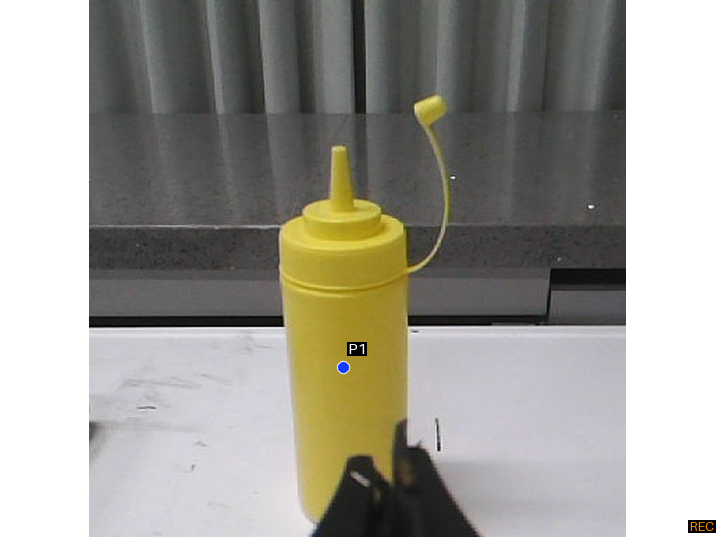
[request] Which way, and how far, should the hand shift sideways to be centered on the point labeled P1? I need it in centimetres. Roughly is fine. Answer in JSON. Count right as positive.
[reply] {"right_cm": -2}
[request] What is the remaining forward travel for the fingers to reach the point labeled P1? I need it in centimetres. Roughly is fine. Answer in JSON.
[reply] {"estimate_cm": 19}
